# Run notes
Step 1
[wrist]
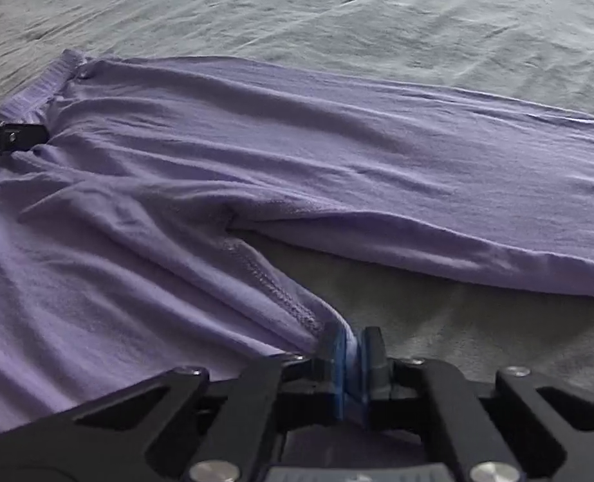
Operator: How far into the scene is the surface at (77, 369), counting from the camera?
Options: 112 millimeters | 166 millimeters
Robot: 166 millimeters
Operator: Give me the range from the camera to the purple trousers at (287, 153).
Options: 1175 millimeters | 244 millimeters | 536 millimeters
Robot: 244 millimeters
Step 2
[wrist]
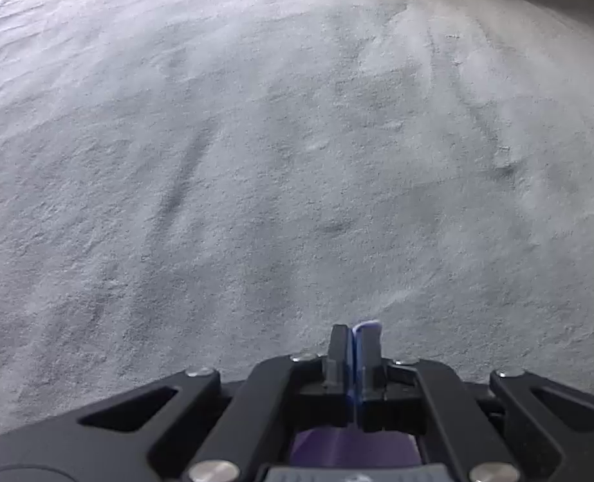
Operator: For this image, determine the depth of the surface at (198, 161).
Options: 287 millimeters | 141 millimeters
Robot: 287 millimeters
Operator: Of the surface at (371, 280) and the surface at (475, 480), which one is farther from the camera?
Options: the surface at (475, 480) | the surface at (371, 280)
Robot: the surface at (371, 280)
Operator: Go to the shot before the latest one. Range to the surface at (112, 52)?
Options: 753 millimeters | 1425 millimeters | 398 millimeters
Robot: 398 millimeters
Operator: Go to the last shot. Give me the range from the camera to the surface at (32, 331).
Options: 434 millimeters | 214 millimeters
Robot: 214 millimeters
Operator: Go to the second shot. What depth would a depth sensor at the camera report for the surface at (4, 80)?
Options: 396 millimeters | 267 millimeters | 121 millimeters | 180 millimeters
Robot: 396 millimeters
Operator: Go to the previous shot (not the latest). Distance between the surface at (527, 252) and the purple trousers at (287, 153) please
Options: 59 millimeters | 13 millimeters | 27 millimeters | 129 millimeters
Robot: 129 millimeters
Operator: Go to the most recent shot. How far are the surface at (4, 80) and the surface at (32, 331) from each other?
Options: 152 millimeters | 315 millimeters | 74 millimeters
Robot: 315 millimeters
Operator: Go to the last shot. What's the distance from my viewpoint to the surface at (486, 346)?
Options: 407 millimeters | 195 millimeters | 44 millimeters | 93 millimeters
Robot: 195 millimeters
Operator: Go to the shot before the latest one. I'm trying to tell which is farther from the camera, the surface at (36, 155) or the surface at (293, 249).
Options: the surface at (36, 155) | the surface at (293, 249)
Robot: the surface at (36, 155)
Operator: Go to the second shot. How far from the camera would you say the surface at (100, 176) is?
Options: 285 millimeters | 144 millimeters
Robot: 285 millimeters
